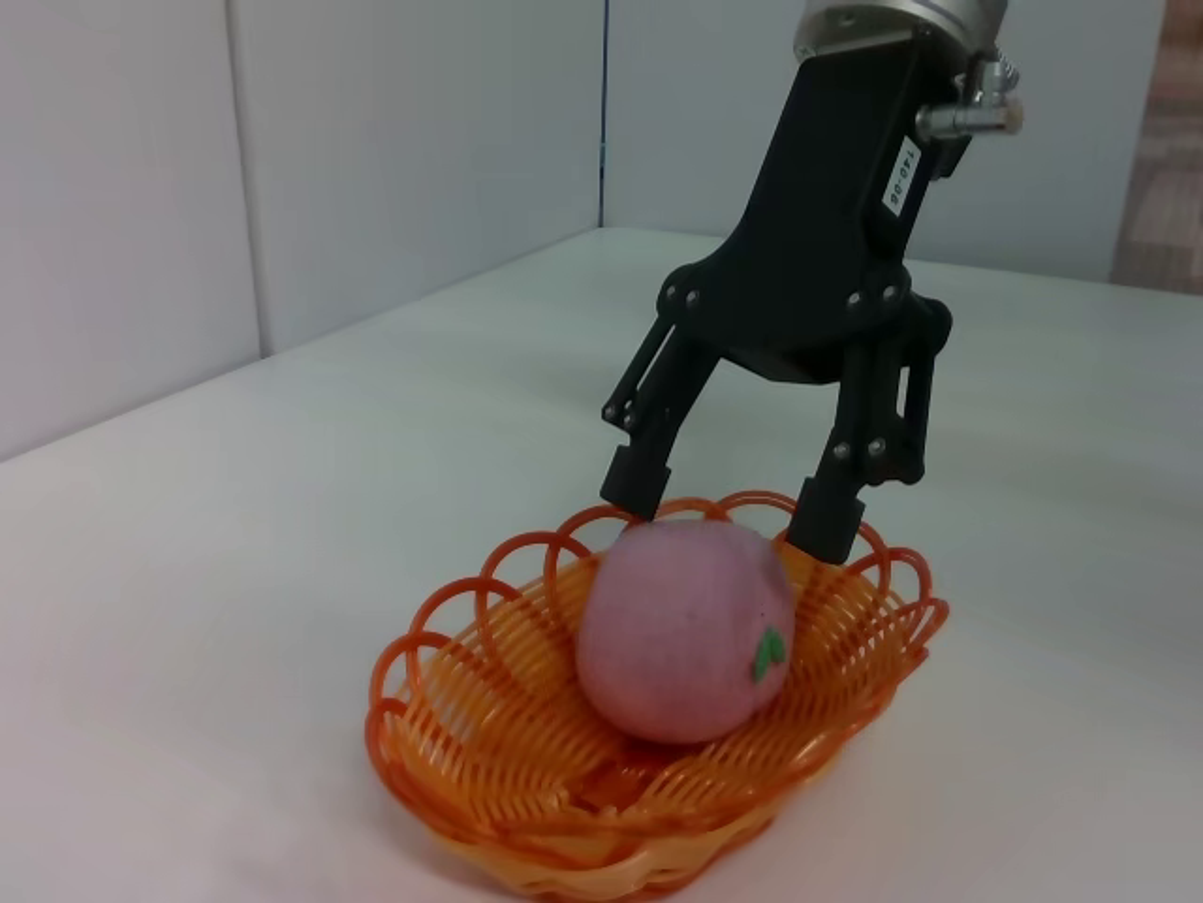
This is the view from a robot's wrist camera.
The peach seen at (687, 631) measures 0.059 meters across.
